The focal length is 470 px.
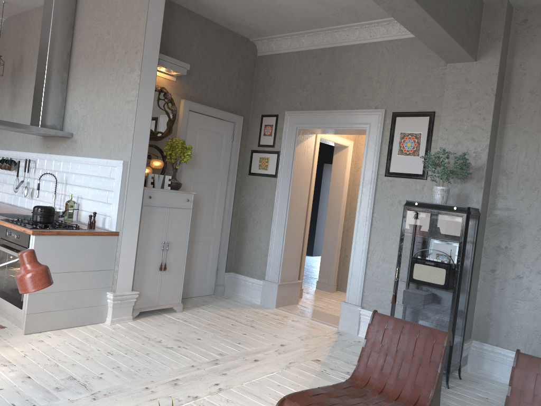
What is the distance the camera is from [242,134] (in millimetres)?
6067

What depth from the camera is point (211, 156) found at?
5665mm

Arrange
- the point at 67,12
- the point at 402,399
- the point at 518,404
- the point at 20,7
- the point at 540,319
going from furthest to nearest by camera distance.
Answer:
the point at 20,7 > the point at 67,12 > the point at 540,319 > the point at 402,399 > the point at 518,404

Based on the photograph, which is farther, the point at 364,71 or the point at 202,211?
the point at 202,211

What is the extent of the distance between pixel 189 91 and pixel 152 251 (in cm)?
189

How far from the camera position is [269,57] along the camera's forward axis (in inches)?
236

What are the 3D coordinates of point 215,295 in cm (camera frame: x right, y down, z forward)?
(-96, 117, 594)

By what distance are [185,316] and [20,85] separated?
3.68 m

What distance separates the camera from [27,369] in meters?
3.17

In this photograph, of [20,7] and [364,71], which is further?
[20,7]

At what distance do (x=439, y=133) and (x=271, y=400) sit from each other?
2.77m

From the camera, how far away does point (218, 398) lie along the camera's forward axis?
10.1 ft

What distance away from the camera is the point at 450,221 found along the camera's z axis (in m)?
3.82

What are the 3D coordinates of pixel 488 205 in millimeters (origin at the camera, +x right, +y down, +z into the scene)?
(1791, 26, 4239)

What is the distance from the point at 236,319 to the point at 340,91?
2773 mm

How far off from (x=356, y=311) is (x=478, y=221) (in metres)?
1.66

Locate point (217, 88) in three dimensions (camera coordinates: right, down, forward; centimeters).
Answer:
(-88, -139, 565)

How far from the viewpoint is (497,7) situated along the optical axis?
4106 millimetres

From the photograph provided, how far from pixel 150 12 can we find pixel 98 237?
6.93 feet

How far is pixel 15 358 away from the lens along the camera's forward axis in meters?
3.33

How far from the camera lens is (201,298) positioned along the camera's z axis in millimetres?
5726

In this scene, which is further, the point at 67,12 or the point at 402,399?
the point at 67,12

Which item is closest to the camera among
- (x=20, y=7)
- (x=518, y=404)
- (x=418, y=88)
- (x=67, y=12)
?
(x=518, y=404)
